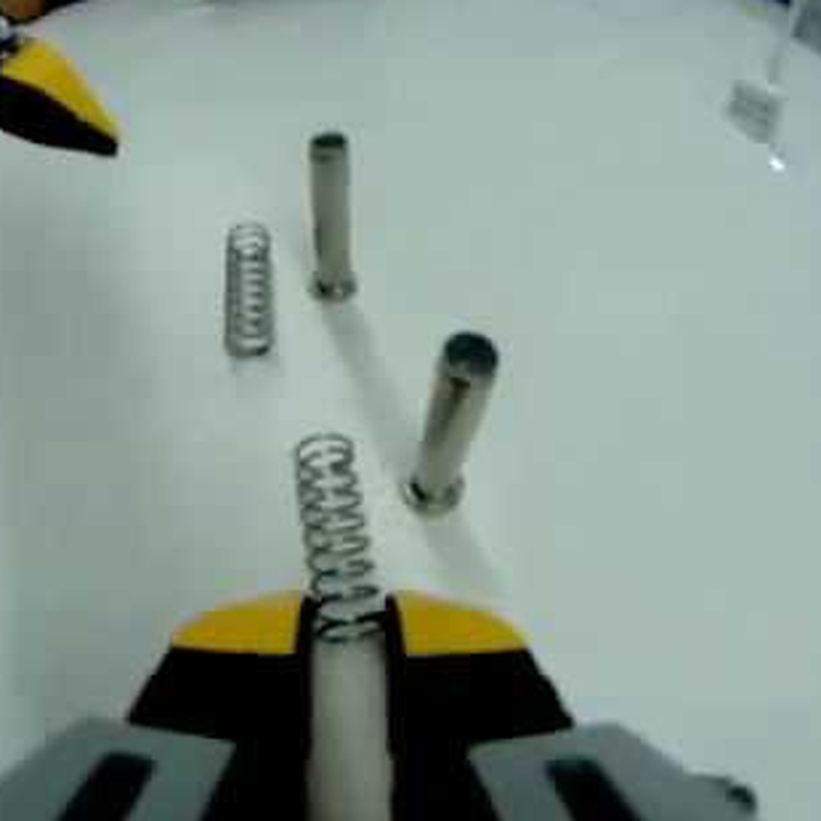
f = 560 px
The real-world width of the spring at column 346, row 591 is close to 17 mm.
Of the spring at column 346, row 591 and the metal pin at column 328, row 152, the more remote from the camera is the metal pin.
